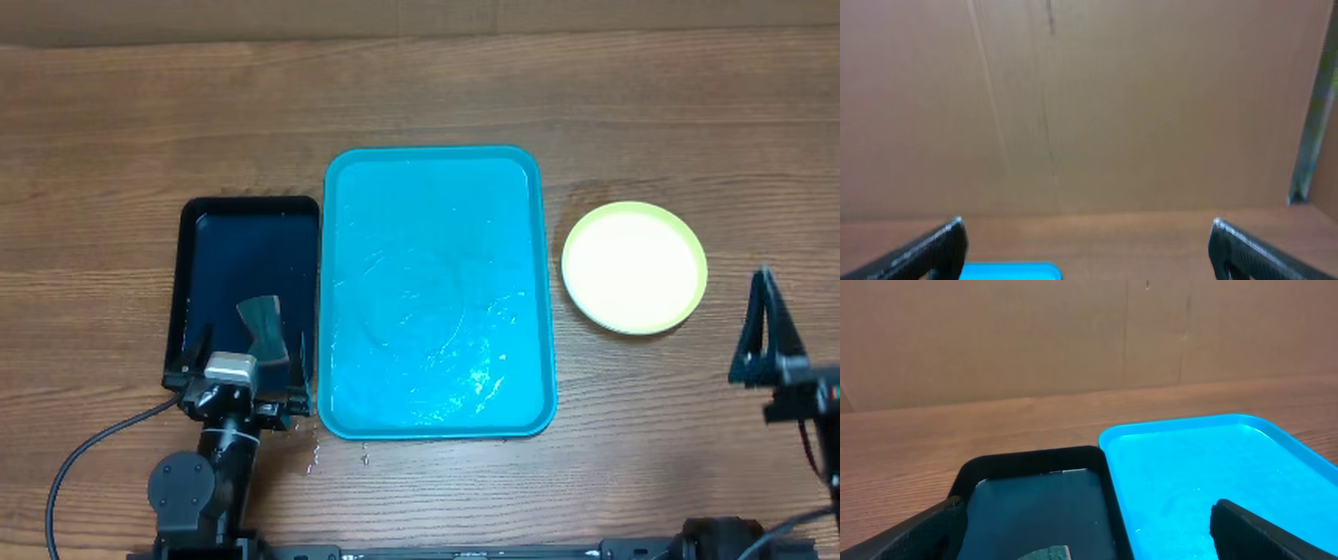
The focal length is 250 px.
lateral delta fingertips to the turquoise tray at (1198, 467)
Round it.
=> 6 inches right.
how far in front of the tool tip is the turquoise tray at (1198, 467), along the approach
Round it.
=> 9 inches.
